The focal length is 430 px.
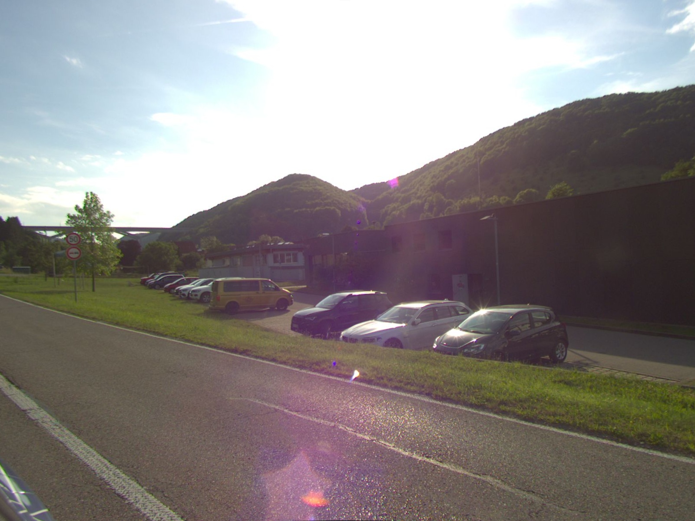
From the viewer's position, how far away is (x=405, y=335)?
1207 cm

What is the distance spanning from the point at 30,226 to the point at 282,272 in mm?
40557

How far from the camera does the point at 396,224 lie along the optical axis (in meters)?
32.1

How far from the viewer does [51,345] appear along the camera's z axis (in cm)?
848

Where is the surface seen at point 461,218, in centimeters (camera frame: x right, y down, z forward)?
(698, -250, 2654)

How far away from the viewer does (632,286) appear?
18491 millimetres

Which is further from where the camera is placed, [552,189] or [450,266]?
[552,189]

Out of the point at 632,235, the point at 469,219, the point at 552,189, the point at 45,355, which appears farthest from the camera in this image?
the point at 552,189

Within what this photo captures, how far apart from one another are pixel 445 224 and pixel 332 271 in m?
13.4

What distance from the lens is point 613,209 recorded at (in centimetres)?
1901

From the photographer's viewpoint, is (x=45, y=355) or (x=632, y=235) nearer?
(x=45, y=355)

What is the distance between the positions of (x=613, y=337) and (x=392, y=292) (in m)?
18.6

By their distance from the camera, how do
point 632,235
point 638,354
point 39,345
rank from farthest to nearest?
point 632,235, point 638,354, point 39,345

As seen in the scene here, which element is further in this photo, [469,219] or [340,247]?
[340,247]

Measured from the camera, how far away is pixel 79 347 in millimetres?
8129

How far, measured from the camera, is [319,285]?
3797cm

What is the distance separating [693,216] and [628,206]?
7.69 feet

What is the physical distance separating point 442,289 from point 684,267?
43.9 feet

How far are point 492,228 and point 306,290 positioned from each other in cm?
2128

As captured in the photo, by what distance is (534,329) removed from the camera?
10912mm

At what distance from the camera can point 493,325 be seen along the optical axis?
12.1 metres

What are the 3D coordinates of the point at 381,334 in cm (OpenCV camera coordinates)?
(92, 194, 1175)

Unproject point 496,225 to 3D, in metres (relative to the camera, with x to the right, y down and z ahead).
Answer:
(7.41, -1.71, 21.51)
